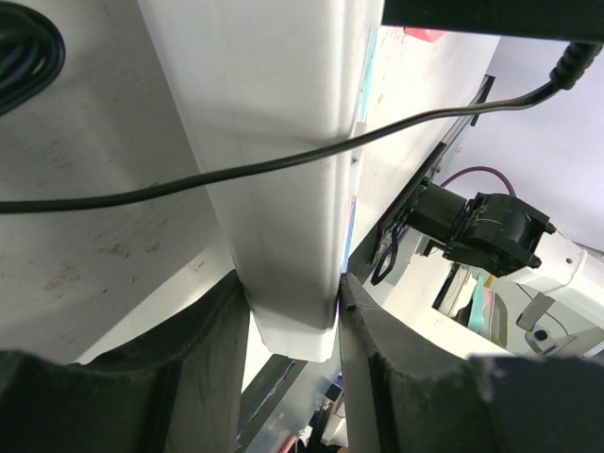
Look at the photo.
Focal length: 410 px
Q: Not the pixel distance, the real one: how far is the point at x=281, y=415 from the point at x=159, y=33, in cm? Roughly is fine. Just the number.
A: 50
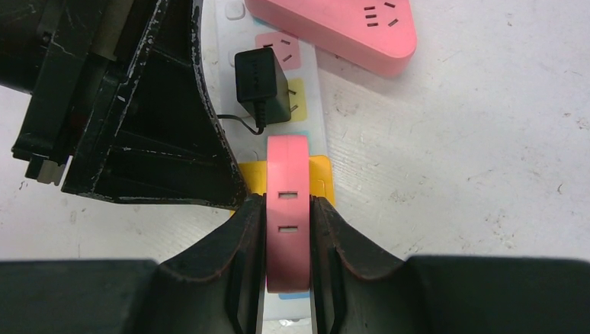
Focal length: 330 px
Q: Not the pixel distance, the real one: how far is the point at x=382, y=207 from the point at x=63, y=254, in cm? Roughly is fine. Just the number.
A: 28
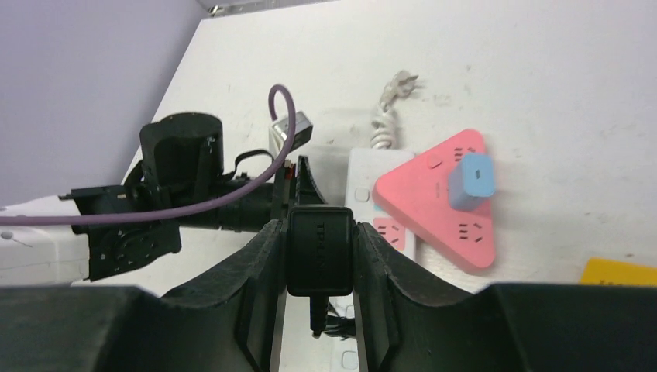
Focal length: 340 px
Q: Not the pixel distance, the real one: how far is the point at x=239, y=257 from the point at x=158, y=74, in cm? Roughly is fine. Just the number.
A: 78
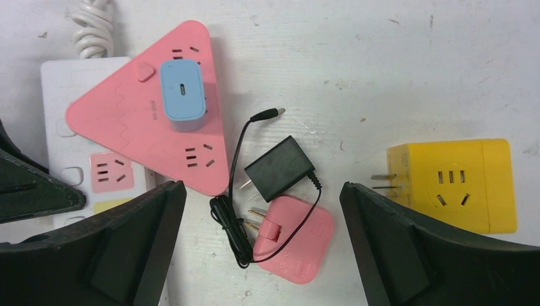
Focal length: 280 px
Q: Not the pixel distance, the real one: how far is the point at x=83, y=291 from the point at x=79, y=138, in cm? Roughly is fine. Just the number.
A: 20
